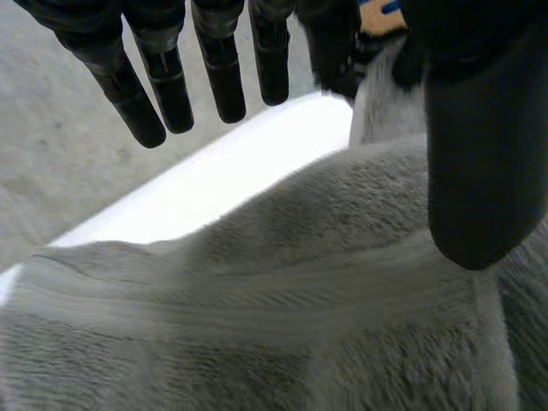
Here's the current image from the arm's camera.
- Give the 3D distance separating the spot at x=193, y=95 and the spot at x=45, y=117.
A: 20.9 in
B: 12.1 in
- B
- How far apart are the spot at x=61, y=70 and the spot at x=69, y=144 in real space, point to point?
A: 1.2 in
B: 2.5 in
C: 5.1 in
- C
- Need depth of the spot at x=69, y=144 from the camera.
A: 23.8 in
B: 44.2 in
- A
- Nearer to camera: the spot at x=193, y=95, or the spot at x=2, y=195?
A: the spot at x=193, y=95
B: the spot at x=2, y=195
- B
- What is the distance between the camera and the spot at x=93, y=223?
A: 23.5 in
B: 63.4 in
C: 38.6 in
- A
